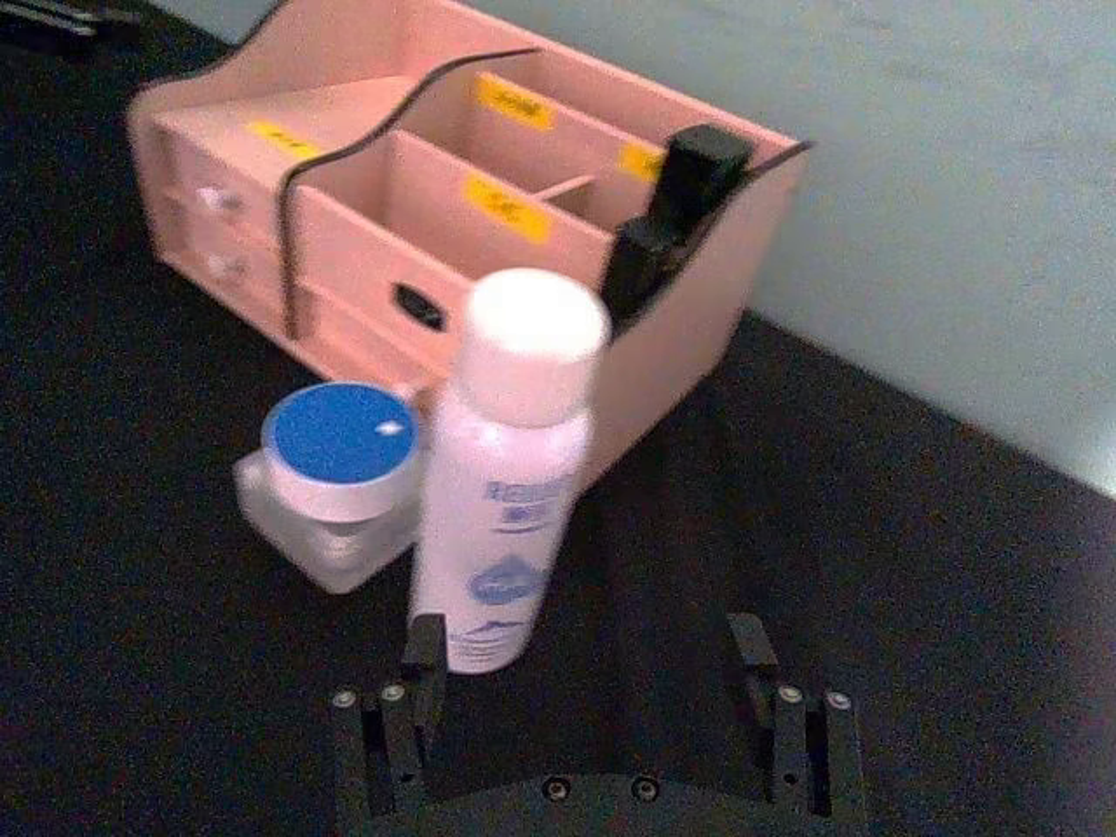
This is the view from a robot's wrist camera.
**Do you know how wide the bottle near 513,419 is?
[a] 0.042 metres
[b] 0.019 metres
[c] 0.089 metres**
[a] 0.042 metres

